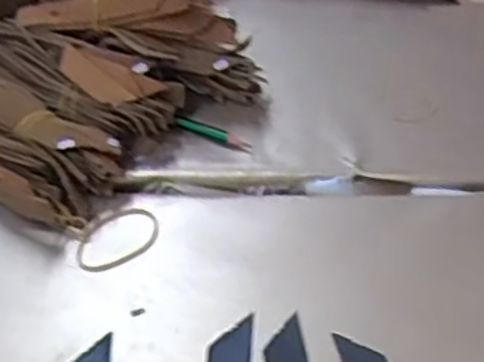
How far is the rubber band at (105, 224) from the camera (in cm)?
47.4
